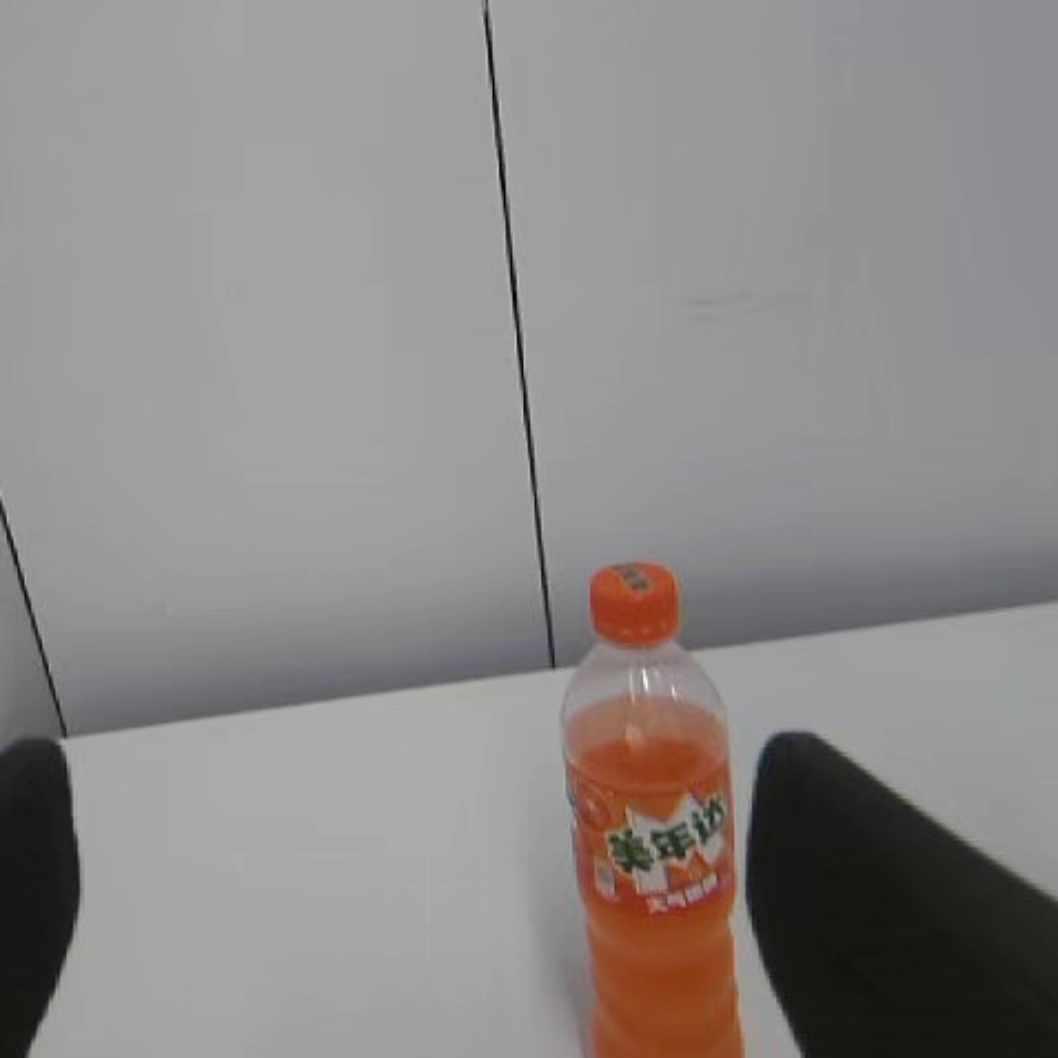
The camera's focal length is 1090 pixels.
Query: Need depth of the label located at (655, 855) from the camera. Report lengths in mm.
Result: about 387 millimetres
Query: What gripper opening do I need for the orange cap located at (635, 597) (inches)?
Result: about 1.2 inches
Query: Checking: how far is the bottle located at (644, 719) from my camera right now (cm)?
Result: about 38.0 centimetres
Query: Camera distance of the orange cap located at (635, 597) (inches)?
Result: about 14.7 inches
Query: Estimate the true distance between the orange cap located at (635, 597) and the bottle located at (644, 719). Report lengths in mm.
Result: about 44 millimetres
